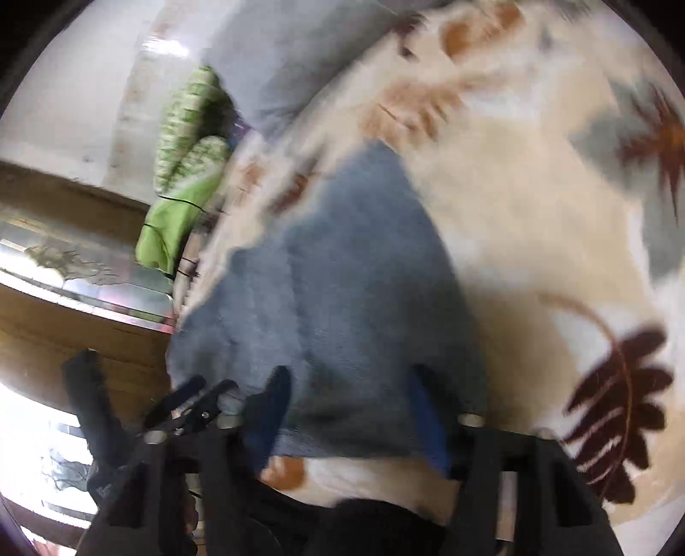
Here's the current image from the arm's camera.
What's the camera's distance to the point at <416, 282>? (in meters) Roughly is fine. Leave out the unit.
0.12
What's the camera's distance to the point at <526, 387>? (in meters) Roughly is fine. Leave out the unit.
0.08
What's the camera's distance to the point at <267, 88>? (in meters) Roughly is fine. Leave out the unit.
0.32
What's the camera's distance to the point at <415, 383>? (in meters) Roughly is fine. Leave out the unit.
0.10
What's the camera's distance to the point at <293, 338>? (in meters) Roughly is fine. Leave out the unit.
0.17
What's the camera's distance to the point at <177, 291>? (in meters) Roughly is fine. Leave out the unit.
0.58
